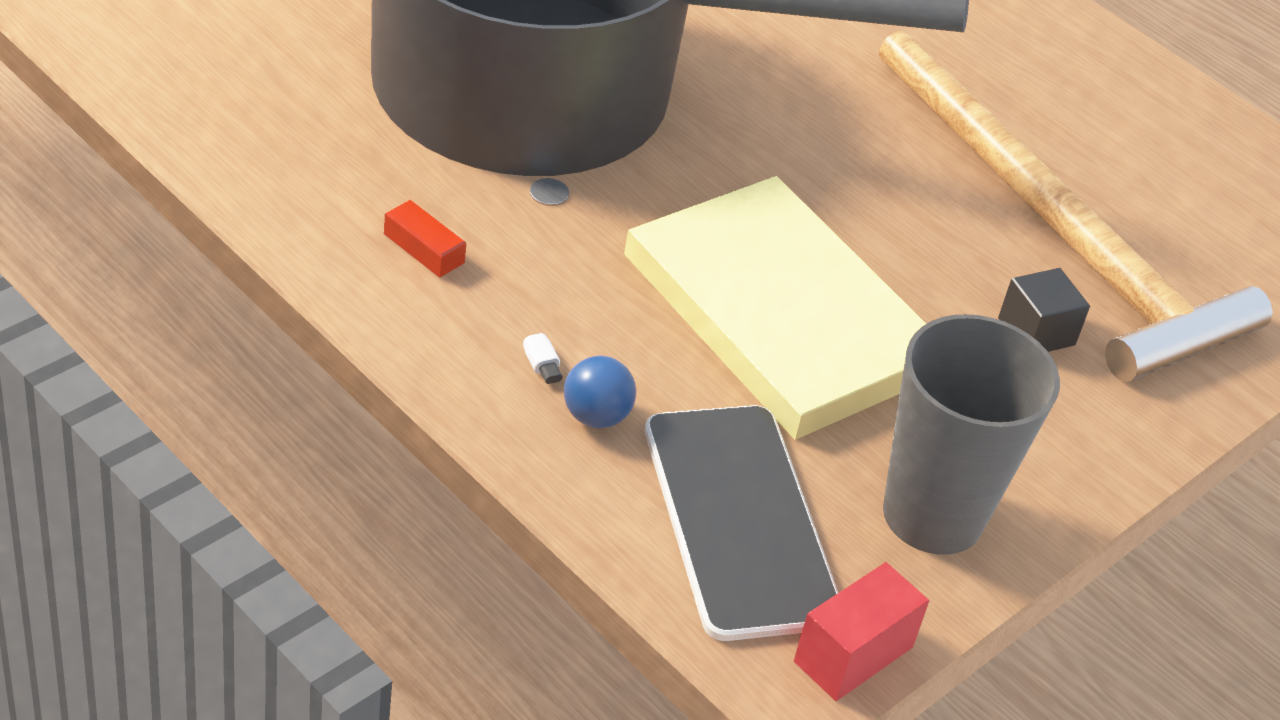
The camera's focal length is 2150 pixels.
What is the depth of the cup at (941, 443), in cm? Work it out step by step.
Real span ≈ 12.9 cm
Edge pixels: (893, 531), (1008, 323)
Apparent span = √((1008 − 893)² + (531 − 323)²) = 238 px
Distance = focal length × real span / apparent span = 2150 × 12.9 / 238 = 116.5 cm
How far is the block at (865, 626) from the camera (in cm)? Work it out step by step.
Real span ≈ 7.0 cm
Edge pixels: (803, 670), (918, 590)
Apparent span = √((918 − 803)² + (670 − 590)²) = 140 px
Distance = focal length × real span / apparent span = 2150 × 7.0 / 140 = 107.5 cm
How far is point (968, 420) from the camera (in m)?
1.064
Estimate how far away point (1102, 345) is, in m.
1.285
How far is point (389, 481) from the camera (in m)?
2.287
